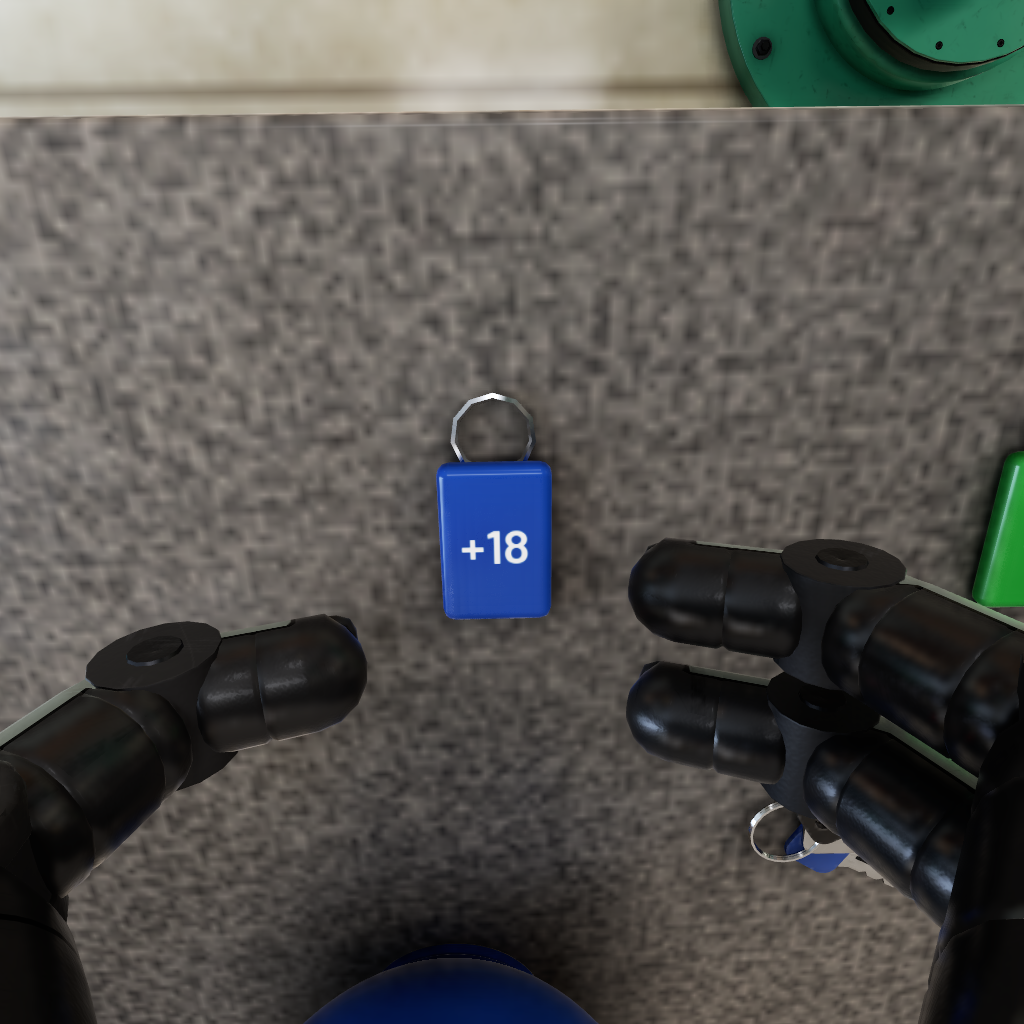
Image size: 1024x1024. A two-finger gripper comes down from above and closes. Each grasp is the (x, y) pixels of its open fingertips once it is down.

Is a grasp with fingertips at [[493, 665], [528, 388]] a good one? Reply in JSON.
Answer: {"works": true}

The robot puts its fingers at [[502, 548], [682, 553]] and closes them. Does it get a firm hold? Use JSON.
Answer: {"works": false, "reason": "finger_hits_object"}

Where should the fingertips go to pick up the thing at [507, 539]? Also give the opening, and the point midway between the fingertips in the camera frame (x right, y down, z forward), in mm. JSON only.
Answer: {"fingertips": [[402, 537], [586, 535]], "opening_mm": 53, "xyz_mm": [-5, 7, 196]}

